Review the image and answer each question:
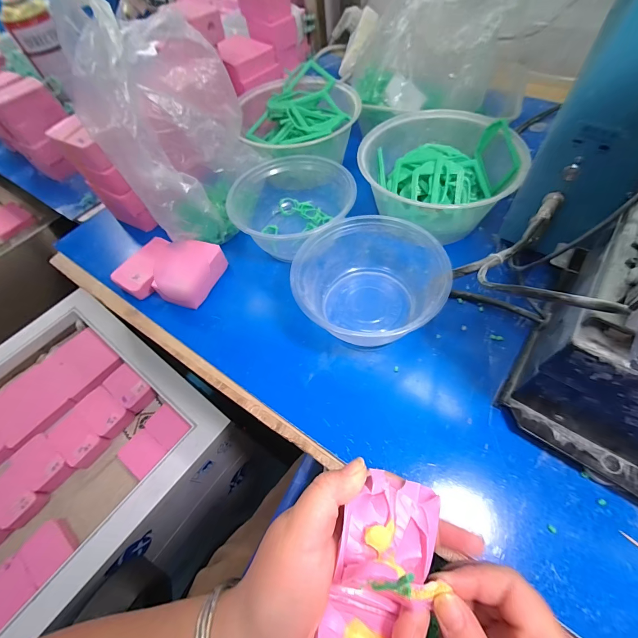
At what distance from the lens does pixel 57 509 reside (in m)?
0.44

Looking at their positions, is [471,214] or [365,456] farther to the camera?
[471,214]

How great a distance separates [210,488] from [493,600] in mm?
437

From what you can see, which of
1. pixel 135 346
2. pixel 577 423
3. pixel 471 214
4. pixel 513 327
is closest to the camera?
pixel 577 423

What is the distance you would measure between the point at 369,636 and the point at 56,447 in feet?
1.63

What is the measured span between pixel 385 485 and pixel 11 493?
0.53 metres

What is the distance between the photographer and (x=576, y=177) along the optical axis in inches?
9.93

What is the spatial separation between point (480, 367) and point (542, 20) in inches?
21.80

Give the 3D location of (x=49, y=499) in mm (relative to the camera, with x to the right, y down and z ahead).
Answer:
(-365, 245, 448)

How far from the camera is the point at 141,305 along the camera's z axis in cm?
35.9

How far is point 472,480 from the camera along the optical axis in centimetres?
23.6

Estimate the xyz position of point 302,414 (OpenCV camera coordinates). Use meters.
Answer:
(-0.014, 0.083, 0.277)

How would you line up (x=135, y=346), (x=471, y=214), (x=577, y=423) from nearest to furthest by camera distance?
(x=577, y=423) → (x=471, y=214) → (x=135, y=346)

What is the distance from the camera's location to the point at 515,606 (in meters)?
0.16

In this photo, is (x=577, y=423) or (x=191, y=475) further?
(x=191, y=475)

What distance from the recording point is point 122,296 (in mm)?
365

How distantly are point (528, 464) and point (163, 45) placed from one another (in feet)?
1.52

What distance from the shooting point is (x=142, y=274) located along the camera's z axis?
1.175ft

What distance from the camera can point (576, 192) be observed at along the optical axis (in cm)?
25.8

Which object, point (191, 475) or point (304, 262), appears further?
point (191, 475)

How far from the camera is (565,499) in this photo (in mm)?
222

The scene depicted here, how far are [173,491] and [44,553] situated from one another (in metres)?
0.18

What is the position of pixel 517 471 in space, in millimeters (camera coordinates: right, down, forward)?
(149, 115, 234)
